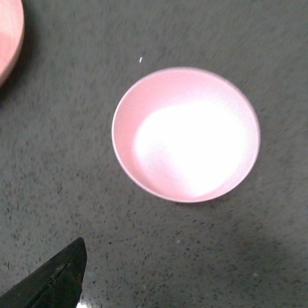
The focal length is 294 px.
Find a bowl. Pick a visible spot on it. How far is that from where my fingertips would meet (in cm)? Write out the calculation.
Where the fingertips would meet: at (200, 245), depth ~ 10.0 cm
Bowl: at (187, 134), depth ~ 29.0 cm
Forward = object depth - fingertip depth = 29.0 - 10.0 = 19.0 cm
Right of the fingertips ~ 0.2 cm
Down from the fingertips ~ -6.7 cm
Distance = sqrt(forward**2 + right**2 + down**2) = sqrt(19.0**2 + 0.2**2 + (-6.7)**2) = 20.1 cm
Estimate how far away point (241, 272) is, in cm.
25.3
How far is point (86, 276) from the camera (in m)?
0.241
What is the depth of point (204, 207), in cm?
27.0
